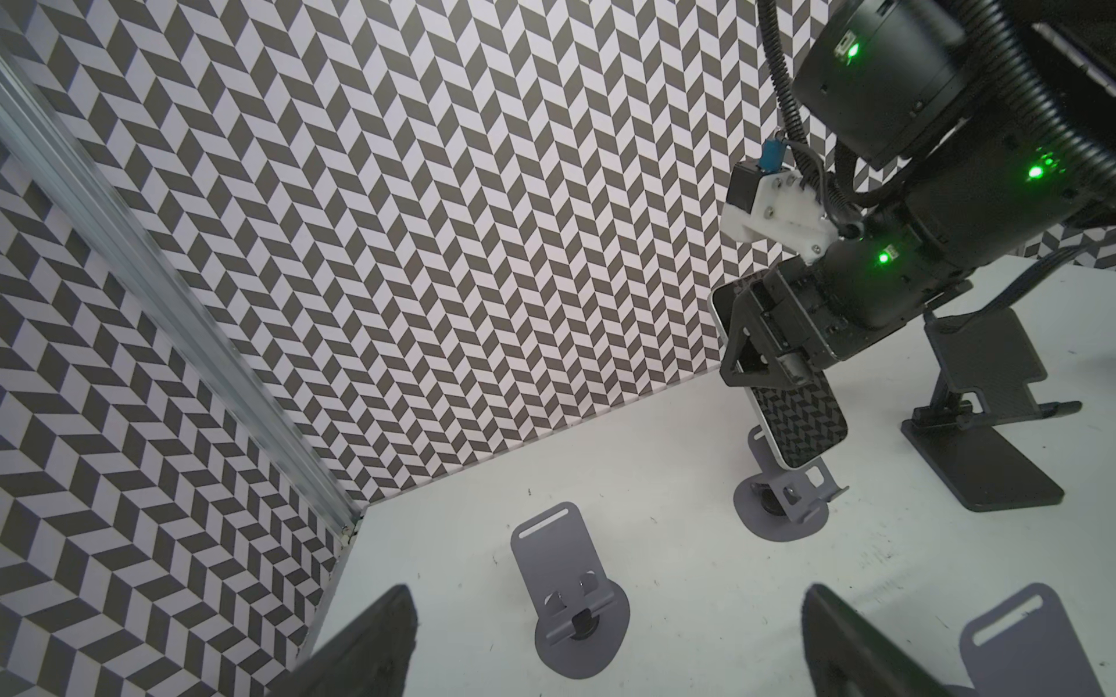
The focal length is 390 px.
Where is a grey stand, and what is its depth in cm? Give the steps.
Position in the image: (583, 608)
Edge pixels: (528, 520), (604, 667)
Size in the image = √((604 − 528)² + (667 − 520)²) = 165 px
True size ≈ 12.5 cm
Depth = focal length × true size ÷ size in the image = 390 × 12.5 ÷ 165 = 29.5 cm
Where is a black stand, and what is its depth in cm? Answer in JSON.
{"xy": [986, 354], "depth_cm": 32.4}
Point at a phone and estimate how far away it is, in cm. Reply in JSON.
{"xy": [800, 415], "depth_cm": 30.4}
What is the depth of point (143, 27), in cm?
34.7
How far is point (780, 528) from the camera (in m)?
0.360
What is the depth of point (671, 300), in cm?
59.8
